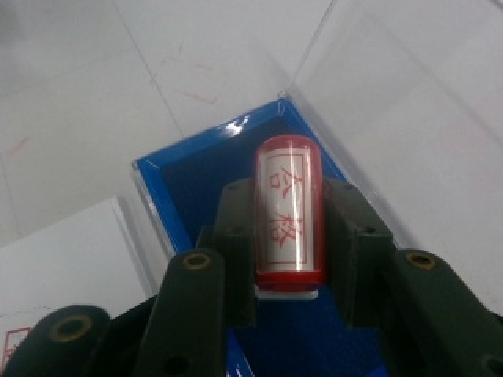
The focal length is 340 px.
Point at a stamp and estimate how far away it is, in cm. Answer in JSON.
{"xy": [286, 212], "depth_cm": 9.3}
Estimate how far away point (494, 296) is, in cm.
14.9
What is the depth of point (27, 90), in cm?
20.0
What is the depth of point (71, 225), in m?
0.159
